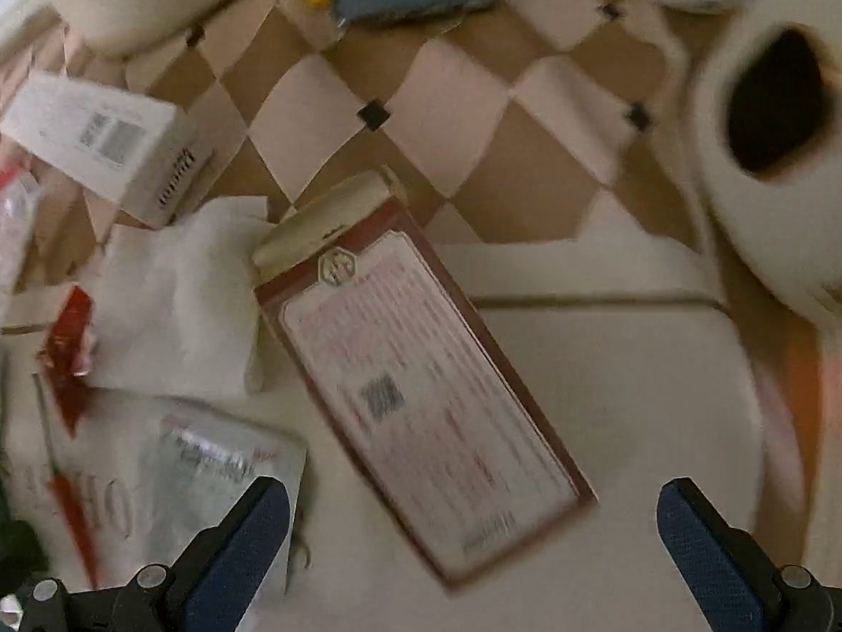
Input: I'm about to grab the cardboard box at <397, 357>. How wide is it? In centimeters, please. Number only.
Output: 5.5
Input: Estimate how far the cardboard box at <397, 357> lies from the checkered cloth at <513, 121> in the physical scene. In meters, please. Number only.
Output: 0.102
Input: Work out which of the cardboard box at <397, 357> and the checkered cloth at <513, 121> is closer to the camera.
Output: cardboard box
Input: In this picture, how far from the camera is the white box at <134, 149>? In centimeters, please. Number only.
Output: 12.9
